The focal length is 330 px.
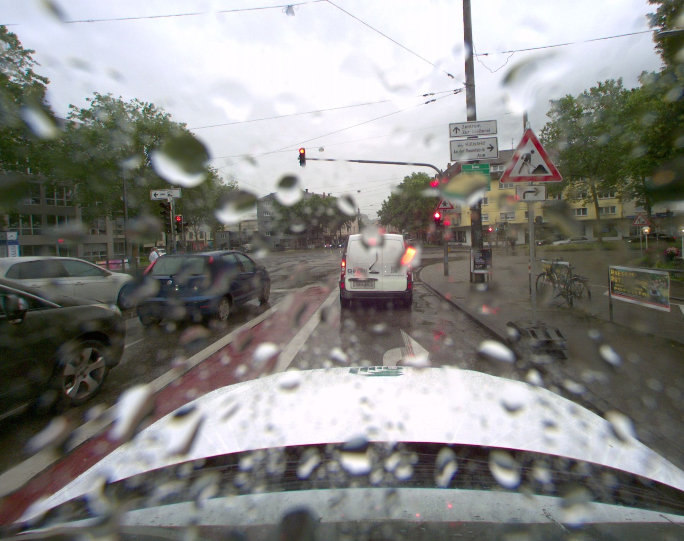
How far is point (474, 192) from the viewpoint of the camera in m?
11.5

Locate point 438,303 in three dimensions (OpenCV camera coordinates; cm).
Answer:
(243, 79, 809)

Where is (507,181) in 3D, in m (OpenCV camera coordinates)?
(2.23, -1.17, 4.14)

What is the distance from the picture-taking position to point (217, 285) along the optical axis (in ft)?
21.6

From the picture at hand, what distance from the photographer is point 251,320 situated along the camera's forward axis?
23.2ft

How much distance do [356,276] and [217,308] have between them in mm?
2954

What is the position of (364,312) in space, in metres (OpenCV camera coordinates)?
(0.54, 0.93, 7.61)

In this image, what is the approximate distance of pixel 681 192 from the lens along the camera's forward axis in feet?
47.7

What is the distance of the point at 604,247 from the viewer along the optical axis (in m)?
29.7

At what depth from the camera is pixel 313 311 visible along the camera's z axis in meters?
7.68

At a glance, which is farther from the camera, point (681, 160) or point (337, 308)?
point (681, 160)

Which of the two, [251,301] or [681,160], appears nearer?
[251,301]

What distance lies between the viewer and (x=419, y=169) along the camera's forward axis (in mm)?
12015

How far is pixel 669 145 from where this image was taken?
46.5ft

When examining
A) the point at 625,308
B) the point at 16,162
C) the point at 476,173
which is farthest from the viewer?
the point at 16,162

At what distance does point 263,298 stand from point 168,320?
9.50ft

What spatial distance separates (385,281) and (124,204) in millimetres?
41208

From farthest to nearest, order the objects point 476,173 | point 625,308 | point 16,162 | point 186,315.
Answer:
point 16,162 > point 476,173 > point 625,308 > point 186,315

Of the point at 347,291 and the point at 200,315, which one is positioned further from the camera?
the point at 347,291

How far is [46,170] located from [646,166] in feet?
165

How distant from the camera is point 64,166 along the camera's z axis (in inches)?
1663

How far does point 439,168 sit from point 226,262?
8.72m

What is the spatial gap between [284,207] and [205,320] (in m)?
73.9
